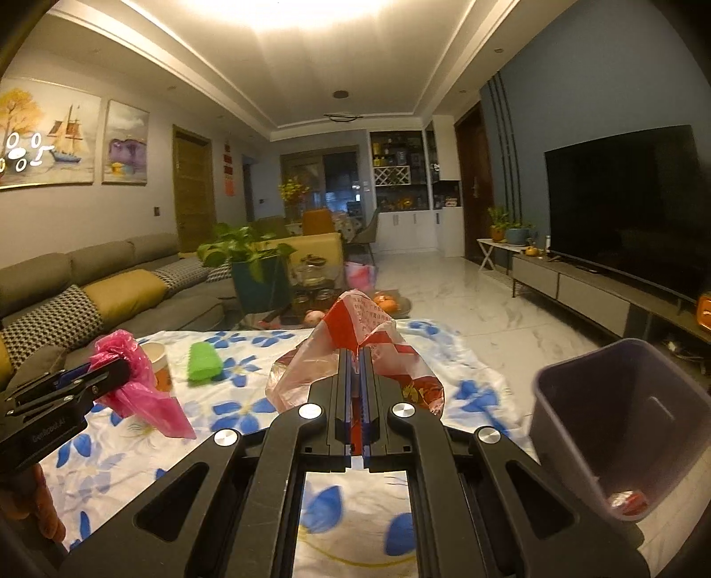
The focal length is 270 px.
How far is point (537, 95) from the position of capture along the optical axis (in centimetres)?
159.0

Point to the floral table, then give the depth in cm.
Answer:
(249,399), 33.0 cm

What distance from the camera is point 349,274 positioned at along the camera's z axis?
2.35 m

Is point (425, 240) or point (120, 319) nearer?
point (120, 319)

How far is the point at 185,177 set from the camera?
2.61 metres

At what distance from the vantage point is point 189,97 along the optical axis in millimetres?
2083

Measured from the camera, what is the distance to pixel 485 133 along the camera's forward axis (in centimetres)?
294.6

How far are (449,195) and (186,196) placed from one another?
405.3 cm

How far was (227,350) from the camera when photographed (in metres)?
0.49

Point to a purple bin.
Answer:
(623,427)

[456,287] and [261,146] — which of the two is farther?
[261,146]

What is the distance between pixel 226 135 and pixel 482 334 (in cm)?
435.6

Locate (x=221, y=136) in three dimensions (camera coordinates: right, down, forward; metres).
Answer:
(-2.028, -2.331, 3.306)

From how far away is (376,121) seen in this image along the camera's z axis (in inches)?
172.86

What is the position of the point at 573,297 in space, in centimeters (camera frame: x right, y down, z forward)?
(136.9, 3.5, 133.9)

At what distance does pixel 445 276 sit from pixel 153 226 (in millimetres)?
3243

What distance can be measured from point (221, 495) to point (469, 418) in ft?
0.83

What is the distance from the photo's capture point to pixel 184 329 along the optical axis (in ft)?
4.01

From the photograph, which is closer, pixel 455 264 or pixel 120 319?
pixel 120 319
